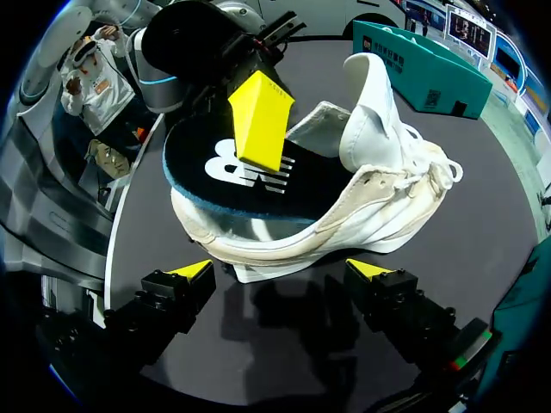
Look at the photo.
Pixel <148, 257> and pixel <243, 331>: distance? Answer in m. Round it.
~0.17 m.
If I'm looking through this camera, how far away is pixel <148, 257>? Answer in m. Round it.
~0.21 m.
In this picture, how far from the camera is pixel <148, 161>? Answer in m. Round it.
~0.32 m.
